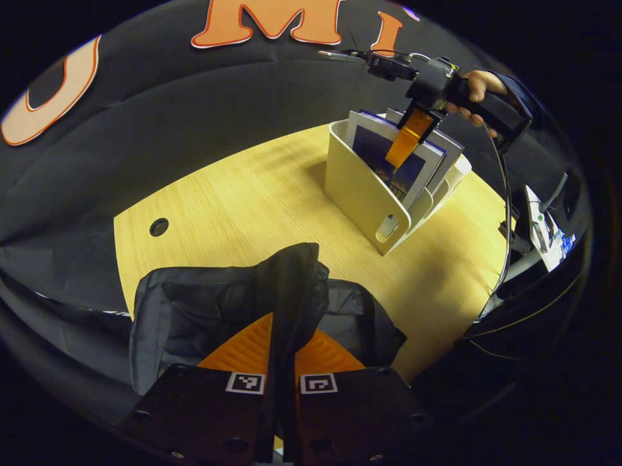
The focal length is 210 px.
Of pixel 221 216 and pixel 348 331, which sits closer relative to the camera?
pixel 348 331

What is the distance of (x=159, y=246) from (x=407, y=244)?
0.56 m

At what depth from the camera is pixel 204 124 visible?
381 mm

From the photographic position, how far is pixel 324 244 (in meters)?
0.41

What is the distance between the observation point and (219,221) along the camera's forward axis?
42.3cm

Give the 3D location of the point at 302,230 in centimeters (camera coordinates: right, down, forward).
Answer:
(-1.6, -0.5, 42.5)

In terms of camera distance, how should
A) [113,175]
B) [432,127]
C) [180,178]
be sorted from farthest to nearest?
[180,178] > [113,175] > [432,127]

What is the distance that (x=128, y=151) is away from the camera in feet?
0.97

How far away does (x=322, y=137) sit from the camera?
626 mm

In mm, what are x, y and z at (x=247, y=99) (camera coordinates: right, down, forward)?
(-135, -370, 388)

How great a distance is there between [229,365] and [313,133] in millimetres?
734

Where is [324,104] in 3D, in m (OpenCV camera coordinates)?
(0.062, -0.461, 0.541)

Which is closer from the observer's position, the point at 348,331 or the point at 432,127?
the point at 432,127

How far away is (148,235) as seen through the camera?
1.273ft

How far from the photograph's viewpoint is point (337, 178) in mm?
407

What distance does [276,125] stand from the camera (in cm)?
52.5

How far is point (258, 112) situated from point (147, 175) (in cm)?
34.7

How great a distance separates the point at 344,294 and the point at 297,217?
21.3 cm

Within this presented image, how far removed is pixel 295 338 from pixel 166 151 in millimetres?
523

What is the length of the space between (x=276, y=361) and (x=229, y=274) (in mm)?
264

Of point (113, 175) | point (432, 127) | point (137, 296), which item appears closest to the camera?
point (432, 127)

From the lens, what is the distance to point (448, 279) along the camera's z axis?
39.1 cm

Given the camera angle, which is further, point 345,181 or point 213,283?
point 345,181
